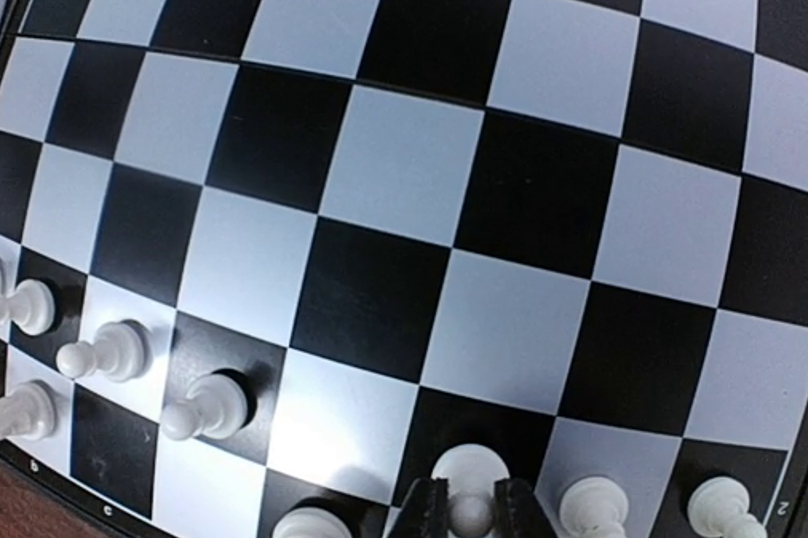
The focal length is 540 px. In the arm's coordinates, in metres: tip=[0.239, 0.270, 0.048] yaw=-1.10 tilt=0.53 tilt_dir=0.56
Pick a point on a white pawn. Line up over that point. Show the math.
White pawn: pixel (719, 505)
Spot straight below the gripper: (471, 504)
Gap right in the image: about 0.057 m
Gap up in the image: about -0.013 m
Image right, in the arm's axes = (cos(yaw), sin(yaw)) = (cos(-1.10), sin(-1.10)) = (0.454, -0.891)
Image up, in the arm's axes = (-sin(yaw), cos(yaw)) = (0.891, 0.454)
Move = gap right * image right + gap up * image up = 0.057 * (0.454, -0.891) + (-0.013) * (0.891, 0.454) = (0.014, -0.057) m
Goal = tip + move = (0.239, 0.270) + (0.014, -0.057) = (0.253, 0.213) m
Distance to move = sqrt(0.014^2 + (-0.057)^2) = 0.059 m
Lined up already (within 0.02 m)? 0.059 >= 0.02, so no
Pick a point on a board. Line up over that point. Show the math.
Board: pixel (452, 139)
Spot straight below the gripper: (471, 504)
Gap right in the image: about -0.003 m
Gap up in the image: about 0.075 m
Image right, in the arm's axes = (cos(yaw), sin(yaw)) = (cos(-1.10), sin(-1.10)) = (0.454, -0.891)
Image up, in the arm's axes = (-sin(yaw), cos(yaw)) = (0.891, 0.454)
Move = gap right * image right + gap up * image up = -0.003 * (0.454, -0.891) + 0.075 * (0.891, 0.454) = (0.065, 0.037) m
Goal = tip + move = (0.239, 0.270) + (0.065, 0.037) = (0.304, 0.307) m
Distance to move = sqrt(0.065^2 + 0.037^2) = 0.075 m
Lined up already (within 0.02 m)? 0.075 >= 0.02, so no
